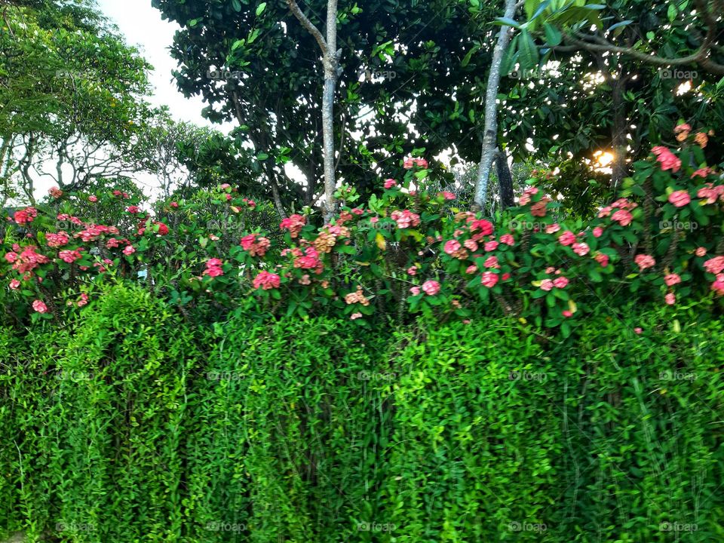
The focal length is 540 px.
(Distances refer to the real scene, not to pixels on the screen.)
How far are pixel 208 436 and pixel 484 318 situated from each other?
1.93 meters

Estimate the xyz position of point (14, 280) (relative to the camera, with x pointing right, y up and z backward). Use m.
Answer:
(-2.58, -0.07, -4.02)

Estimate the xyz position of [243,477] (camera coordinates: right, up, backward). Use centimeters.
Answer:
(-74, -129, -339)

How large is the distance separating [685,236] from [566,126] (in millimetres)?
4528

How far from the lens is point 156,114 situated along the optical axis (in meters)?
18.4

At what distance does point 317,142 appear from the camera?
9211 mm

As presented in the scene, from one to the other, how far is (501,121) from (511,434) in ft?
18.8

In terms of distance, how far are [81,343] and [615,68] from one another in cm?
698

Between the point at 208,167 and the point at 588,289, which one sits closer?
the point at 588,289

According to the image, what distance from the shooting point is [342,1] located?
7.99 m

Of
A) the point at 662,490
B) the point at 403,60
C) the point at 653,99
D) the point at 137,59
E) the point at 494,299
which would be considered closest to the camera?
the point at 662,490

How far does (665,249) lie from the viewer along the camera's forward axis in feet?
11.0

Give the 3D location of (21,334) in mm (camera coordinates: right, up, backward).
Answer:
(-2661, -492, -4223)

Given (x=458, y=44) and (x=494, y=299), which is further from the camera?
(x=458, y=44)

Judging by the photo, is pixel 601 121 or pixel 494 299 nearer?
pixel 494 299

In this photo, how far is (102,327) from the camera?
3643 millimetres

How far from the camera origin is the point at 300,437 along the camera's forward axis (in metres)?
3.35

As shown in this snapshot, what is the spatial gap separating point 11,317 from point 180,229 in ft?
4.80

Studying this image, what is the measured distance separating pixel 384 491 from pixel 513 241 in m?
1.78

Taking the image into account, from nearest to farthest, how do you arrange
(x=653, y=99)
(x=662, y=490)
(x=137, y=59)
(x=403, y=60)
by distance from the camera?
(x=662, y=490), (x=653, y=99), (x=403, y=60), (x=137, y=59)

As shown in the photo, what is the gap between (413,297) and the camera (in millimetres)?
3525

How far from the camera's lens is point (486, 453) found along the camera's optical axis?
3.05 m

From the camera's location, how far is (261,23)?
777cm
